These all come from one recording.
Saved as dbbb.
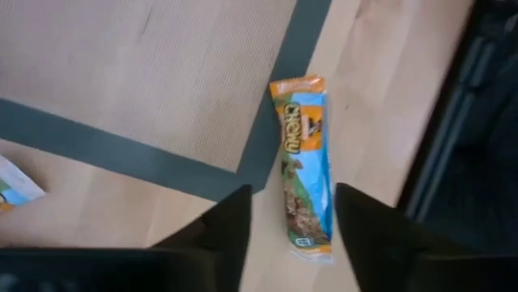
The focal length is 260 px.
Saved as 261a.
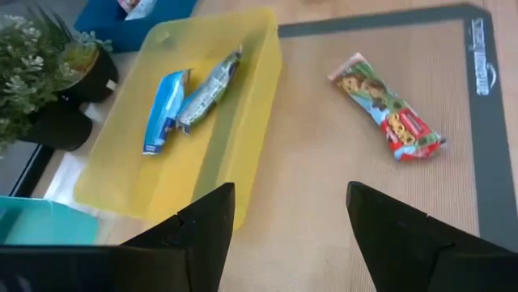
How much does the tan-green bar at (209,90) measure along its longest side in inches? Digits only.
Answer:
4.7
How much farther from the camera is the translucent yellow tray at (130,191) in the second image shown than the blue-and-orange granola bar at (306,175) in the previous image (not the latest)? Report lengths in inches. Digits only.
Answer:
6.5
